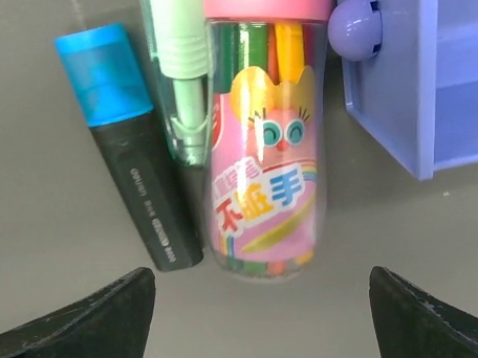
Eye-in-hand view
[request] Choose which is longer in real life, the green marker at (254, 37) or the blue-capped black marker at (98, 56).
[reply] blue-capped black marker
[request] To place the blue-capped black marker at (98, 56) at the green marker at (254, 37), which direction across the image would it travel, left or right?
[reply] right
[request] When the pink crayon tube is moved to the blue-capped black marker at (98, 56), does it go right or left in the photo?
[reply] left
